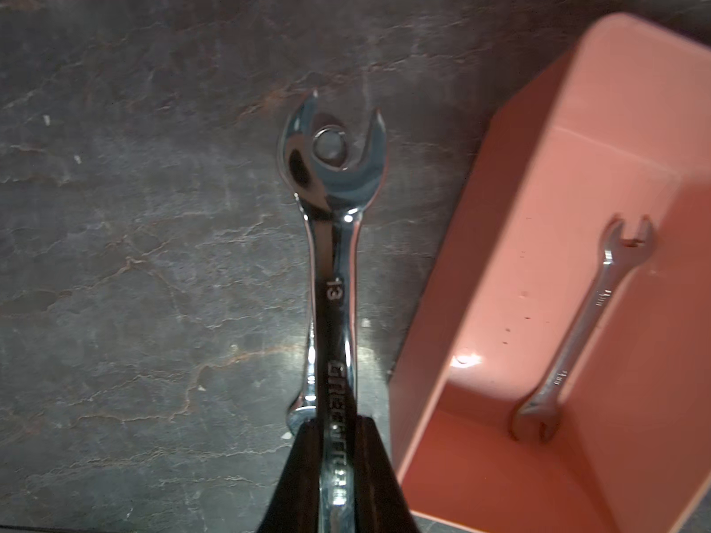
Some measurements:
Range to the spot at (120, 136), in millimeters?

About 194 mm.

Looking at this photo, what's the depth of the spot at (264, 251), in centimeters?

About 21.6 cm.

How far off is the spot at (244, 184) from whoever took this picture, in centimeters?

About 20.5 cm.

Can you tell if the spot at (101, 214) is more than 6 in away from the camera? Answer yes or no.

Yes.

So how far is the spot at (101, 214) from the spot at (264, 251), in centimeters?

About 12.0 cm.

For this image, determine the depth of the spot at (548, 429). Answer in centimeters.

About 24.7 cm.

